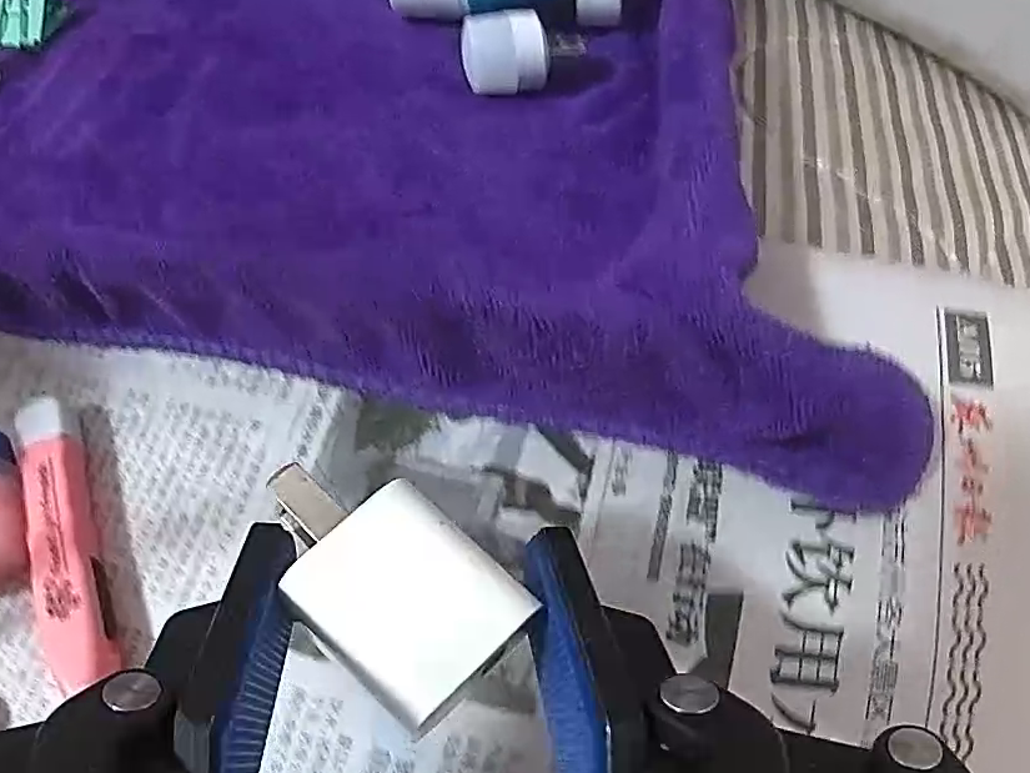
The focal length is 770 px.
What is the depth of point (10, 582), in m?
0.157
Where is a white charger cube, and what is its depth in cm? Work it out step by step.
Location: (392, 586)
Edge pixels: (343, 664), (466, 536)
Apparent span = √((466 - 343)² + (664 - 536)²) = 178 px
True span ≈ 2.5 cm
Distance from the camera = focal length × true span / apparent span = 770 × 2.5 / 178 = 10.8 cm
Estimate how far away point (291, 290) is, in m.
0.151
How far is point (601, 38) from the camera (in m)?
0.226
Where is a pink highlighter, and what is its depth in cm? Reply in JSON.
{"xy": [66, 575], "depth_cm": 14.9}
